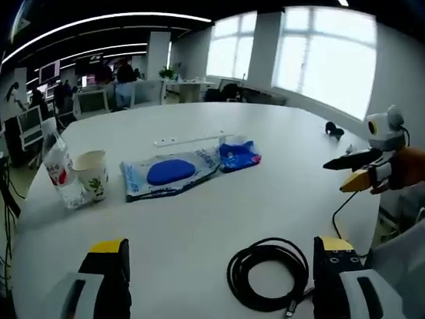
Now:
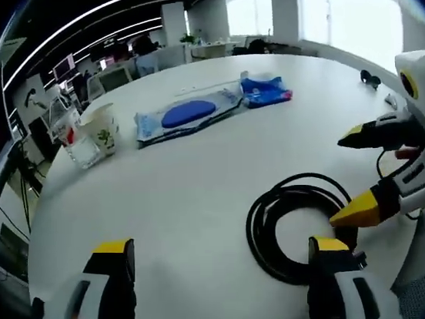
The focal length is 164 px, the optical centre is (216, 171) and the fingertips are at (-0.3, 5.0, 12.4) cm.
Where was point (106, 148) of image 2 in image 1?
[95, 195]
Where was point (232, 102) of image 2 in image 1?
[210, 166]
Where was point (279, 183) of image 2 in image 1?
[251, 245]
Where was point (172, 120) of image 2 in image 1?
[156, 177]
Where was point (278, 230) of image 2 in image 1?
[250, 276]
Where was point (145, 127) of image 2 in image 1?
[132, 179]
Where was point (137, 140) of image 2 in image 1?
[126, 194]
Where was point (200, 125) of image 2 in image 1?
[183, 188]
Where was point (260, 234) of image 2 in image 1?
[237, 279]
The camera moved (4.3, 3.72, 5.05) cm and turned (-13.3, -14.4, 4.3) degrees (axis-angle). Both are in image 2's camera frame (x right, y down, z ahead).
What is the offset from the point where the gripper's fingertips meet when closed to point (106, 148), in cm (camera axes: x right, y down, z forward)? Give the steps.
Match in image 1: (95, 195)
Lens distortion: too large to triangulate
Estimated depth ≈ 24.9 cm
Right of the camera ≈ -20.1 cm
Down from the camera ≈ -4.3 cm
Offset = (right, down, depth) - fingertips = (-20.1, -4.3, 24.9) - (-0.3, 5.0, 12.4) = (-19.8, -9.3, 12.5) cm
Between the fingers? no
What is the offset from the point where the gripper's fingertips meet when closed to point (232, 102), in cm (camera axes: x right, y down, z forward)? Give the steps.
Match in image 1: (210, 166)
Lens distortion: too large to triangulate
Estimated depth ≈ 29.9 cm
Right of the camera ≈ 3.1 cm
Down from the camera ≈ -13.6 cm
Offset = (right, down, depth) - fingertips = (3.1, -13.6, 29.9) - (-0.3, 5.0, 12.4) = (3.4, -18.6, 17.5) cm
Between the fingers? no
